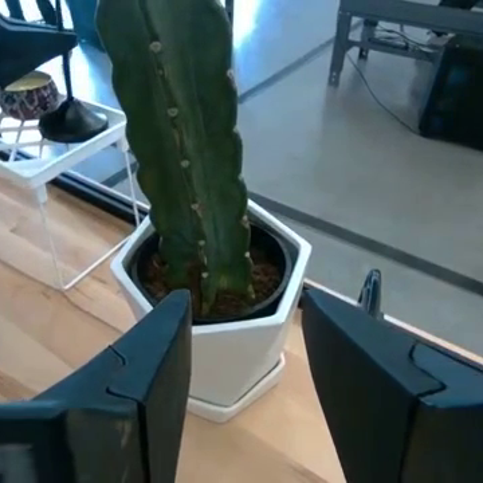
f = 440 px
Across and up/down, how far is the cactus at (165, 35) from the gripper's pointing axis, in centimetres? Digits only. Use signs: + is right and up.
(-3.4, 7.3)

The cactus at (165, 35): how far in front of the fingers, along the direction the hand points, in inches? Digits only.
4.9

